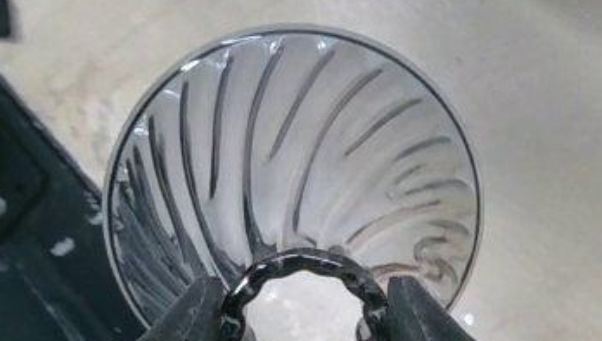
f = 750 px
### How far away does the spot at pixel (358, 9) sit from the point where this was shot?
approx. 39.6 centimetres

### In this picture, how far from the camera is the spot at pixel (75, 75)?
approx. 45.2 centimetres

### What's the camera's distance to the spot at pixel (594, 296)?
approx. 33.7 centimetres

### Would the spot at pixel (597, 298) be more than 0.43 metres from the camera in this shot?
no

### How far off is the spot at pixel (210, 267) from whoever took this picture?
approx. 16.2 centimetres

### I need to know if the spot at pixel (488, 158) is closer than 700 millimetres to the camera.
yes

